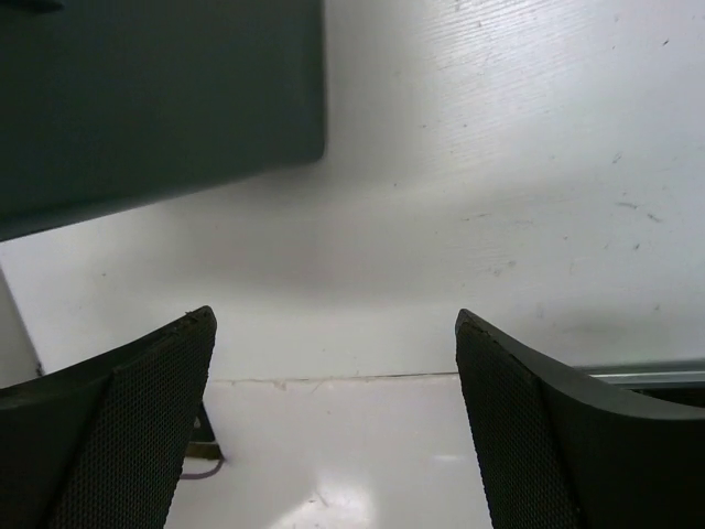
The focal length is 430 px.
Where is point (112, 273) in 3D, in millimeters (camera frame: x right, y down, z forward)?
(-336, 4, 599)

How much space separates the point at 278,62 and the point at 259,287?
0.860 ft

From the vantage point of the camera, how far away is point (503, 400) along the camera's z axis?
10.1 cm

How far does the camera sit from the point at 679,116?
320 mm

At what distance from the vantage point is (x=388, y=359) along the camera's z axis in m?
0.473

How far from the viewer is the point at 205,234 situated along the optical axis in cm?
51.7

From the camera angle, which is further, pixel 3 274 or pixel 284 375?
pixel 3 274

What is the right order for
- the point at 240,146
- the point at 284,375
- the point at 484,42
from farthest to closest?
the point at 284,375
the point at 484,42
the point at 240,146

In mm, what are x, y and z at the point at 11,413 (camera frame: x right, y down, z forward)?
(-50, 21, 63)

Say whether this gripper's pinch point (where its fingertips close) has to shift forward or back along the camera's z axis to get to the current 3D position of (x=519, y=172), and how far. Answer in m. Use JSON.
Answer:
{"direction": "forward", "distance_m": 0.222}

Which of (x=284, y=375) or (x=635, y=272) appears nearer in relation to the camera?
(x=635, y=272)

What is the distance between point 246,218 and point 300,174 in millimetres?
87

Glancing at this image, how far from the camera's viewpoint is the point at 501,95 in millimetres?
360

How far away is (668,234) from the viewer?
344mm

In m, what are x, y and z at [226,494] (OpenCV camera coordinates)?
(-0.188, 0.331, 0.634)

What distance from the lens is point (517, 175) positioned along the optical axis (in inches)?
14.69

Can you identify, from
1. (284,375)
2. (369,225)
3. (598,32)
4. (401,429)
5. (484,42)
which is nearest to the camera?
(598,32)

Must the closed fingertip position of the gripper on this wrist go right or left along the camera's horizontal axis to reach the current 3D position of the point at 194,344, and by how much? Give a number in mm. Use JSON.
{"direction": "left", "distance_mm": 42}

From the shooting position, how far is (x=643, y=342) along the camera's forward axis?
373 mm

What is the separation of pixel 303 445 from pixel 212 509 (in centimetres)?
23.7

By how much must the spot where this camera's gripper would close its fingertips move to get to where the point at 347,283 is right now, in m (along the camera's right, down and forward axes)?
(0.001, -0.003, 0.315)

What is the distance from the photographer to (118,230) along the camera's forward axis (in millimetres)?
572

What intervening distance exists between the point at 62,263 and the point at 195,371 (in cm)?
63.4

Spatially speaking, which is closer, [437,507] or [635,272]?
[635,272]

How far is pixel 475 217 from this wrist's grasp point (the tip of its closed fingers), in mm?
281

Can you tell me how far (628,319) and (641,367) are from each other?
48mm

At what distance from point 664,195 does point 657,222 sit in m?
0.021
